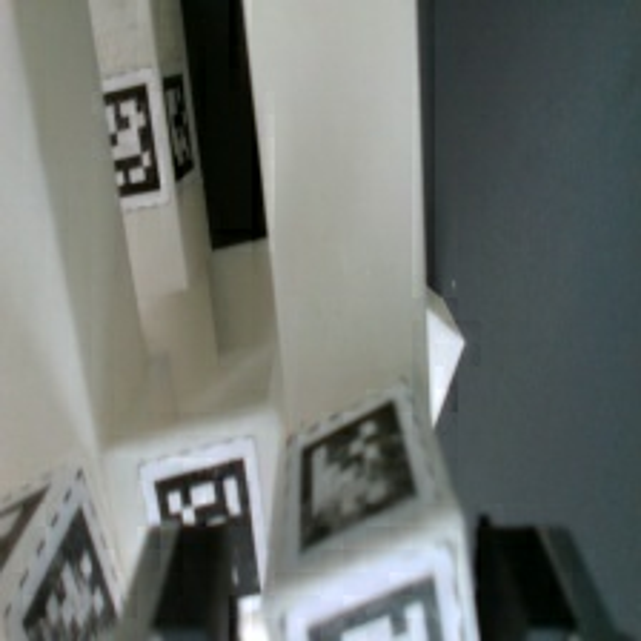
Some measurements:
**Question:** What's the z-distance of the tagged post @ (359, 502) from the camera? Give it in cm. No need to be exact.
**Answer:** 7

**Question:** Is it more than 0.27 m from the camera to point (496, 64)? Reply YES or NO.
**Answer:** NO.

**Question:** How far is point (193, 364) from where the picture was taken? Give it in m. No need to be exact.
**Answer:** 0.17

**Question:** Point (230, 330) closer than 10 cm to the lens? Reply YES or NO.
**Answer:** NO.

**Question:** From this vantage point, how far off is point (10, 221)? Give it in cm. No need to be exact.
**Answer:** 8

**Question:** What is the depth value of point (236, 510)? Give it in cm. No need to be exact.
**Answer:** 10

